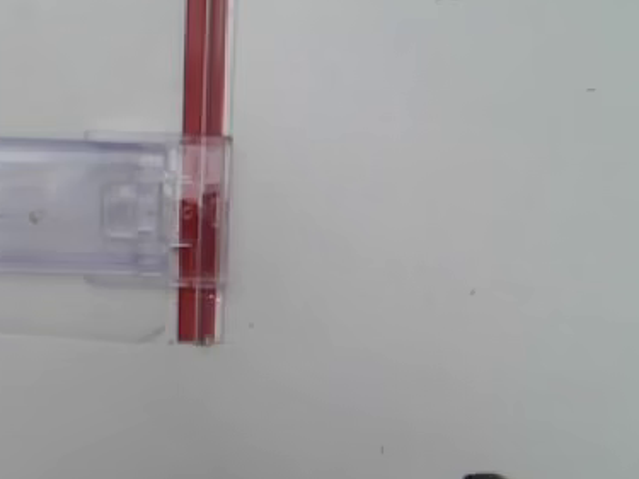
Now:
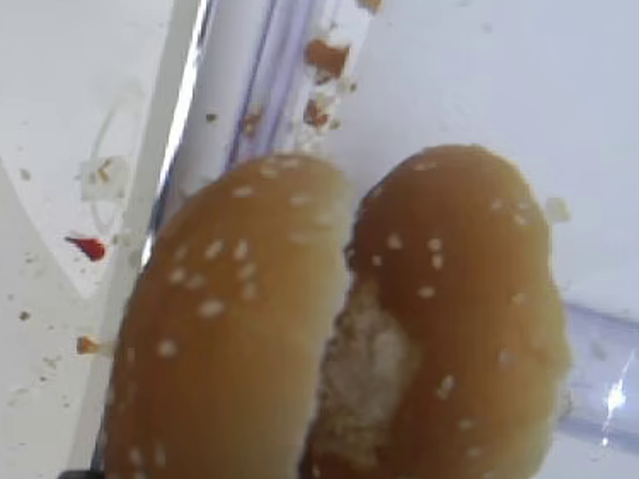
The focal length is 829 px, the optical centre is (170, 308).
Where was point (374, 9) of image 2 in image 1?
out of view
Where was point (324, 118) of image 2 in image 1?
out of view
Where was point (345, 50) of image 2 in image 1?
out of view
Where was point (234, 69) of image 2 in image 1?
out of view
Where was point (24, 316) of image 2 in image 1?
out of view
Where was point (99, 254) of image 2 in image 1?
out of view
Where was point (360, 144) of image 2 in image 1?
out of view
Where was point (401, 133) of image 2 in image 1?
out of view
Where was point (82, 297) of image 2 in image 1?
out of view
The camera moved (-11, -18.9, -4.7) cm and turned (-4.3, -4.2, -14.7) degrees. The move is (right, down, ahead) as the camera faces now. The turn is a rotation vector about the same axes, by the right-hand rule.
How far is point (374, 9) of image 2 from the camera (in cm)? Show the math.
Match in image 1: out of view, so can't triangulate
Estimated depth ≈ 19.5 cm
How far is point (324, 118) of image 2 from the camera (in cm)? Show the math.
Match in image 1: out of view, so can't triangulate
Estimated depth ≈ 20.4 cm
